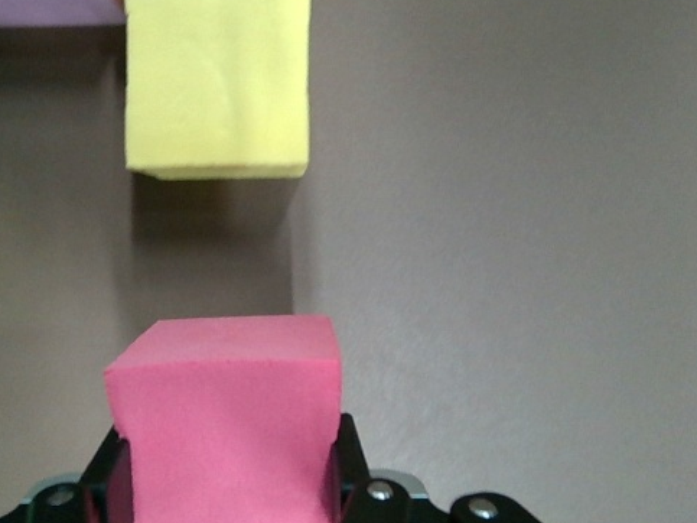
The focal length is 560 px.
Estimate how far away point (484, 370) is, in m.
0.238
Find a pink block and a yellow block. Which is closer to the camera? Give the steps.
Pink block: pixel (228, 405), depth ≈ 13.9 cm
Yellow block: pixel (218, 36), depth ≈ 17.8 cm
Compare the depths: 13.9 < 17.8
Closer to the camera: pink block
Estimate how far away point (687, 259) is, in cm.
23.8
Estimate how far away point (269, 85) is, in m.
0.178
